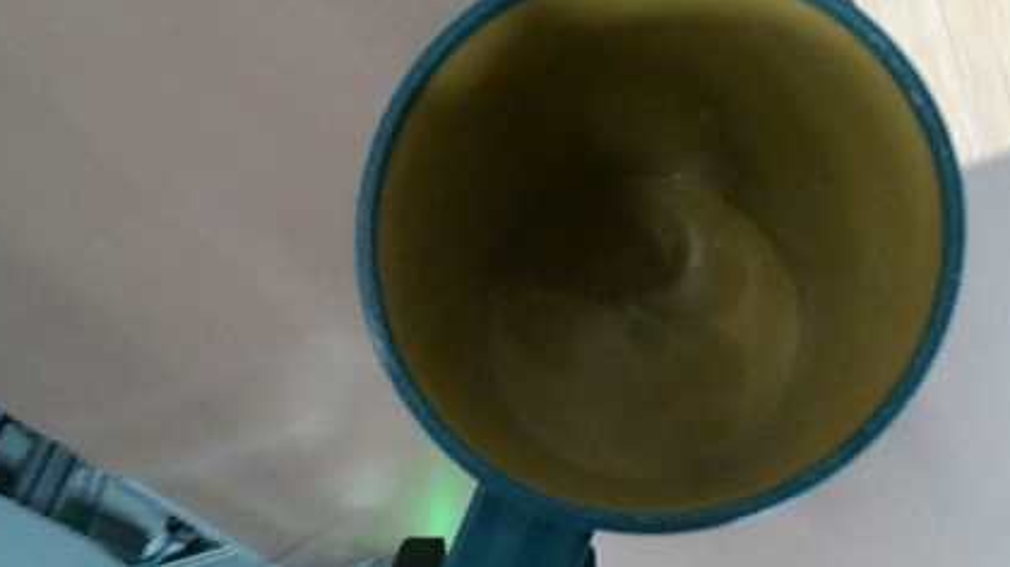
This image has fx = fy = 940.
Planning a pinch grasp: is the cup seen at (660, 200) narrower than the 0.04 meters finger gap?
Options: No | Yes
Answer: No
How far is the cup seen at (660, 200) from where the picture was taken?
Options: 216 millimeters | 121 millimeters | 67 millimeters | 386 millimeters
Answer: 216 millimeters
